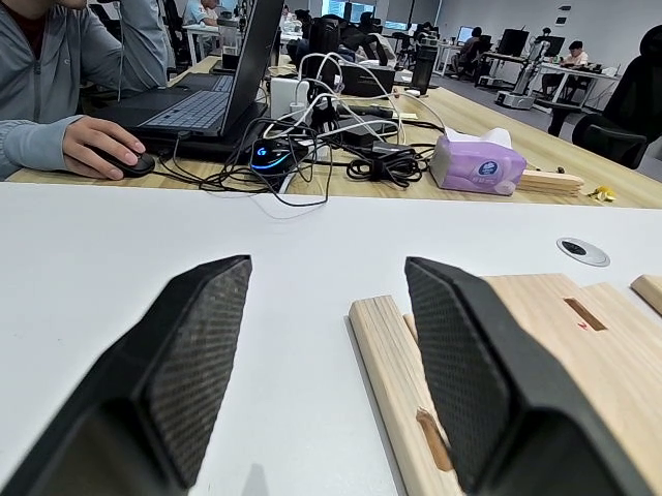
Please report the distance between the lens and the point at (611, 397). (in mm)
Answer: 205 mm
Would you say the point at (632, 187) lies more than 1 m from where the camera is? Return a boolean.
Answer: false
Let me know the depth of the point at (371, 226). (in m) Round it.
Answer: 0.41 m
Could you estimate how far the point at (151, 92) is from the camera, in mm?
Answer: 744 mm
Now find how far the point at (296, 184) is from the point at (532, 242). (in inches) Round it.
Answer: 14 in
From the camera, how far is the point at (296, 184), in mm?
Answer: 498 mm
